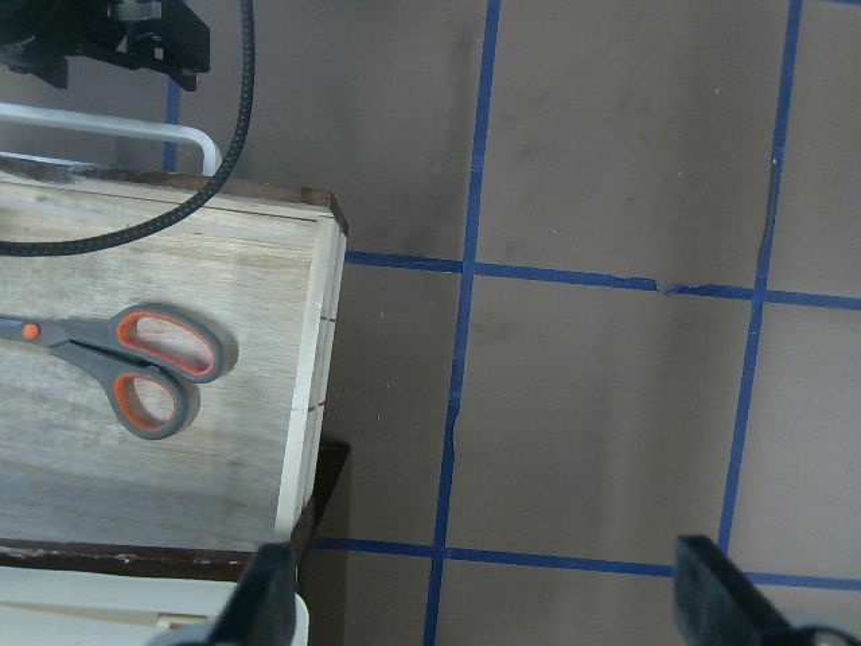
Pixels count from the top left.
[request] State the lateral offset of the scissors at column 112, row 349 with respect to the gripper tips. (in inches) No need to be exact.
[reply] 8 left
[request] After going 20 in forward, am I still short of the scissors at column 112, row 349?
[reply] no
